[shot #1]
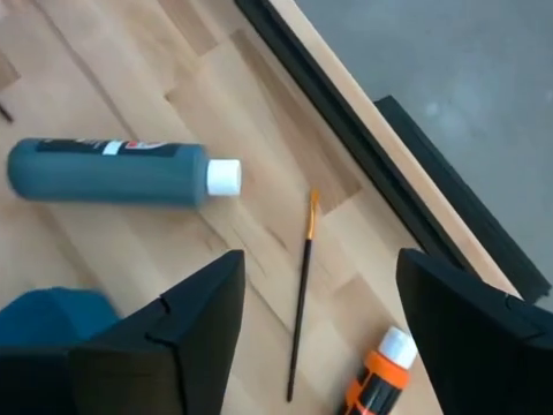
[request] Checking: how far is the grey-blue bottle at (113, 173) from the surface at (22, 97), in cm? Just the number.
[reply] 13.2
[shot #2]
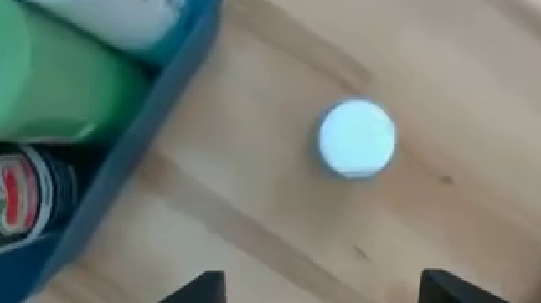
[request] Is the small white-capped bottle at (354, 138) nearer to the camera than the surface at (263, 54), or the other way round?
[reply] small white-capped bottle at (354, 138)
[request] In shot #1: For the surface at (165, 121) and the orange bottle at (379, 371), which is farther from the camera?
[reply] surface at (165, 121)
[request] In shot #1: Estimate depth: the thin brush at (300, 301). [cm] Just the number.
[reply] 30.6
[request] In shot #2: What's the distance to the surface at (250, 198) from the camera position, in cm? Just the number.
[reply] 29.6
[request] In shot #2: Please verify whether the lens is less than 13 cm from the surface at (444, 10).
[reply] No.
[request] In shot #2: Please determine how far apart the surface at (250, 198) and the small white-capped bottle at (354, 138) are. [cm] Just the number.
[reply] 11.3
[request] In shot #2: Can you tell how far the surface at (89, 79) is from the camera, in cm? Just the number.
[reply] 21.0
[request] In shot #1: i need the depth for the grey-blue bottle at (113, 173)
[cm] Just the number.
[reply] 27.6
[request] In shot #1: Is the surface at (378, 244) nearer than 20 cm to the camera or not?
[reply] No.
